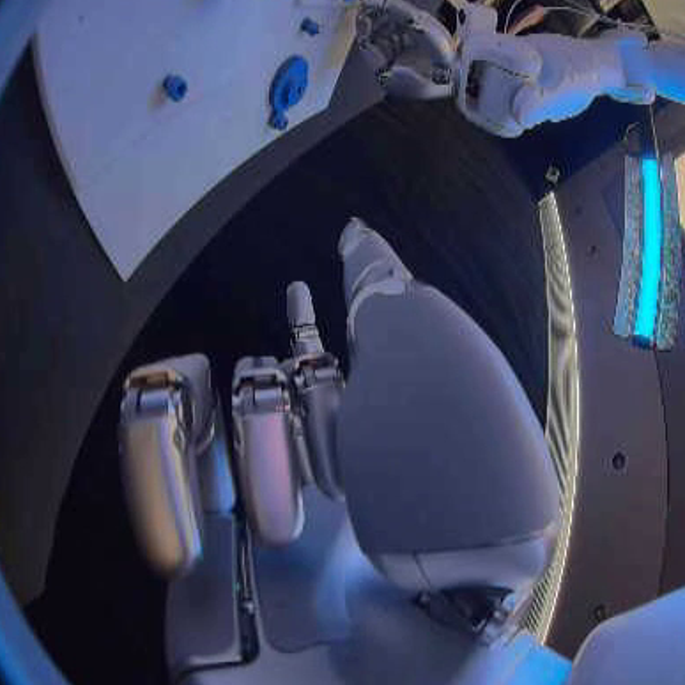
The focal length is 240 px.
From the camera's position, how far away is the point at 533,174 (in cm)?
175.8

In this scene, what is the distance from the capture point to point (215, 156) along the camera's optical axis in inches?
8.39

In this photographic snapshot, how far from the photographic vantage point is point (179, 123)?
140 mm

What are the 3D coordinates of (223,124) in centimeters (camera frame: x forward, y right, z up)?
(19.2, -12.6, 17.6)

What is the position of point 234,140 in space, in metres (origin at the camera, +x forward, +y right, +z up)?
(0.224, -0.128, 0.183)

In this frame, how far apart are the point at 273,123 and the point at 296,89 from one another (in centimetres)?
4.7

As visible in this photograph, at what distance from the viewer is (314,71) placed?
0.810ft

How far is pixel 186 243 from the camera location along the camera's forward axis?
0.275 metres

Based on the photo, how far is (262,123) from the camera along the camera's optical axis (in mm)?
245

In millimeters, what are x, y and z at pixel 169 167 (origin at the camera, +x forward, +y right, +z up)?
(163, -160, 123)

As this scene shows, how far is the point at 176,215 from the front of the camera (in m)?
0.213

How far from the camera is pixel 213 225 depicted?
31.3 cm

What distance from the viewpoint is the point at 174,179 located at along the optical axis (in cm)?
18.0
